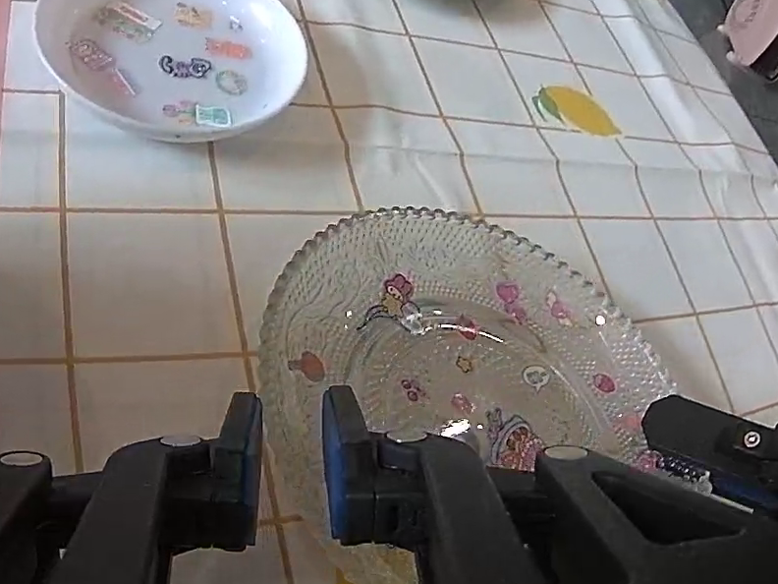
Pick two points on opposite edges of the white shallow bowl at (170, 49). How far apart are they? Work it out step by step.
Actual size ≈ 9.6 cm
Edge pixels: (34, 15), (306, 76)
Size in the image = √((306 - 34)² + (76 - 15)²) = 279 px
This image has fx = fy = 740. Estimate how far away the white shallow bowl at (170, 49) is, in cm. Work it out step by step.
Distance from the camera = focal length × actual size / size in the image = 740 × 9.6 / 279 = 25.5 cm
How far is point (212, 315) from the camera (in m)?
0.207
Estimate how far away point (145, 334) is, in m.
0.197
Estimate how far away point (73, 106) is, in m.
0.231
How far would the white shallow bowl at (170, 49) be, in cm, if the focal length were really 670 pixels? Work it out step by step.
Distance from the camera = focal length × actual size / size in the image = 670 × 9.6 / 279 = 23.1 cm
